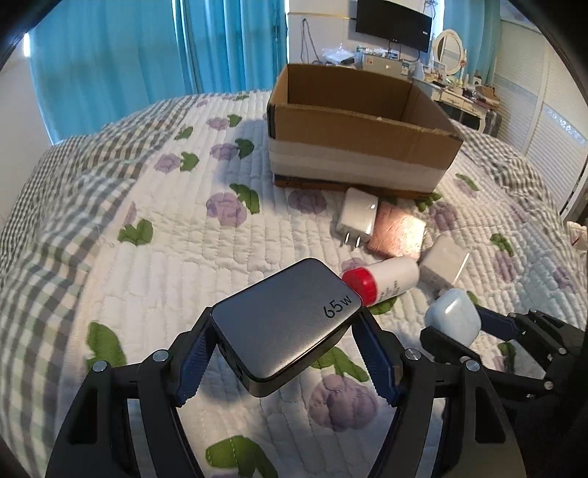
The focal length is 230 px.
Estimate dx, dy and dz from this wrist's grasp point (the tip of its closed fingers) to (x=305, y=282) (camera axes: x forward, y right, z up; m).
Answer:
(-0.028, 0.010, 0.021)

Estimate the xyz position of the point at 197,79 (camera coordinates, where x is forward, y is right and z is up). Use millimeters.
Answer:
(1523, -806, 1594)

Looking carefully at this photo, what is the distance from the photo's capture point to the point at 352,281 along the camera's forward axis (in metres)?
0.179

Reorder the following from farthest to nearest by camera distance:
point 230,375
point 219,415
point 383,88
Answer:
point 383,88 > point 230,375 > point 219,415

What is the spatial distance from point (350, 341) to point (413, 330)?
67 millimetres

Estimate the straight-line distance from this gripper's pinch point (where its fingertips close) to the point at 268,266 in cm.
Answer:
8.2

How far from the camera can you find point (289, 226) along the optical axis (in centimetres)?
23.7

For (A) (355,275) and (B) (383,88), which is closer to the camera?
(A) (355,275)

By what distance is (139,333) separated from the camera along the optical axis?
0.382ft

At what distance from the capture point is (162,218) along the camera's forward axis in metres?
0.187

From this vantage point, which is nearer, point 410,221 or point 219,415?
point 219,415

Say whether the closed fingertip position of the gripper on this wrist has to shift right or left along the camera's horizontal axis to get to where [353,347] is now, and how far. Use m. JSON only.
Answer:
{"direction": "right", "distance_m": 0.057}

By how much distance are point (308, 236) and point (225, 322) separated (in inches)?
6.49

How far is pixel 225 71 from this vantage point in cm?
153.1

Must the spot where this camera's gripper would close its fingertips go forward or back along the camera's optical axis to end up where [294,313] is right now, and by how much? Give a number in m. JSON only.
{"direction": "back", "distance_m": 0.040}

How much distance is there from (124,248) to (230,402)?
0.137 metres

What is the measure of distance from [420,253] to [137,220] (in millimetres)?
292

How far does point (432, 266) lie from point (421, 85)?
2096 mm

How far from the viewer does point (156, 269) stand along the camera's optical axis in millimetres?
159

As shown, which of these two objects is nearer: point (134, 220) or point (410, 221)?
point (134, 220)

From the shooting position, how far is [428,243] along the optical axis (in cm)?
23.6

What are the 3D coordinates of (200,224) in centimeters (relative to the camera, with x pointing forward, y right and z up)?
(20.2, -7.9, 2.6)

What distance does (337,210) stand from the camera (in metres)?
0.257

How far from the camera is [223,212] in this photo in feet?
0.705

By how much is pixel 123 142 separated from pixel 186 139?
11.2 cm

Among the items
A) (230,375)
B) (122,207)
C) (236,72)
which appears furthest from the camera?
(236,72)

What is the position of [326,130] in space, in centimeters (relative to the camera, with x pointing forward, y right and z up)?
(19.0, 4.0, 11.4)
